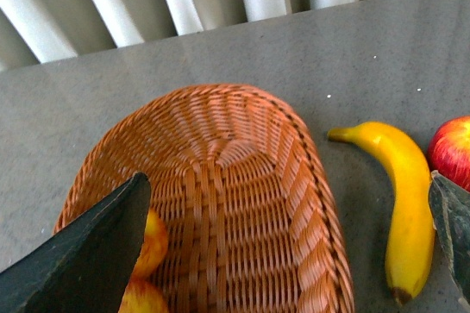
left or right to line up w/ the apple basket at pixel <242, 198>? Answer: The answer is left.
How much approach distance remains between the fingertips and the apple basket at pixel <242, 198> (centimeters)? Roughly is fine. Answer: Something like 17 cm.
